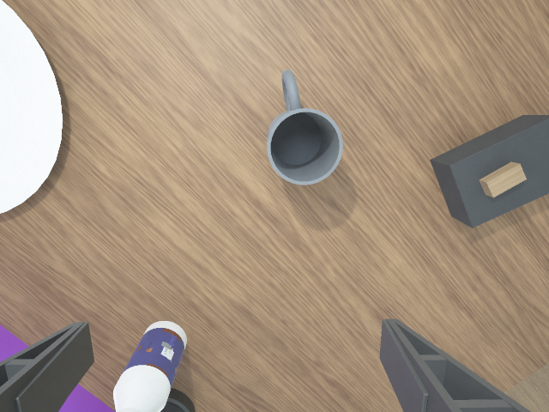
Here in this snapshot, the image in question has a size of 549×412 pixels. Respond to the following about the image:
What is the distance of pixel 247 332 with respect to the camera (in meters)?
0.461

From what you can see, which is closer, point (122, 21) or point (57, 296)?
point (122, 21)

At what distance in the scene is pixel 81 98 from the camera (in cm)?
37.7

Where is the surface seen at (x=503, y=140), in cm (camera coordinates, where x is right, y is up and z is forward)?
(23.8, 6.8, 35.3)

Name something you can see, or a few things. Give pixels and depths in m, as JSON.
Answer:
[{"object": "box", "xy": [490, 157], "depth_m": 0.357}, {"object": "mug", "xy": [303, 140], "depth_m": 0.391}, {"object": "bottle", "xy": [151, 369], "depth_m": 0.371}, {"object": "block", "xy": [503, 179], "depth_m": 0.351}]

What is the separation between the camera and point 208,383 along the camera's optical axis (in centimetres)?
48.2

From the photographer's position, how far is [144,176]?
402mm

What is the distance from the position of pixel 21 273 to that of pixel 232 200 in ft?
0.938

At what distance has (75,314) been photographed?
0.448 meters

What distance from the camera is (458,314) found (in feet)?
1.512

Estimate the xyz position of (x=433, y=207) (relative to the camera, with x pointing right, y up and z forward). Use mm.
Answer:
(196, -2, 420)

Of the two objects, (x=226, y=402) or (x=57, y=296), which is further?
(x=226, y=402)

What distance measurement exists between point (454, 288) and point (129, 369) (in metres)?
0.408

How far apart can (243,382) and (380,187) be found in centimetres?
32.9

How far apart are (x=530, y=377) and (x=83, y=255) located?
5.113 ft

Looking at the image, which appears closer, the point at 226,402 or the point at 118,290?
the point at 118,290

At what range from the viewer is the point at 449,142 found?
15.70 inches

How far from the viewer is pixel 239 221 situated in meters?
0.419
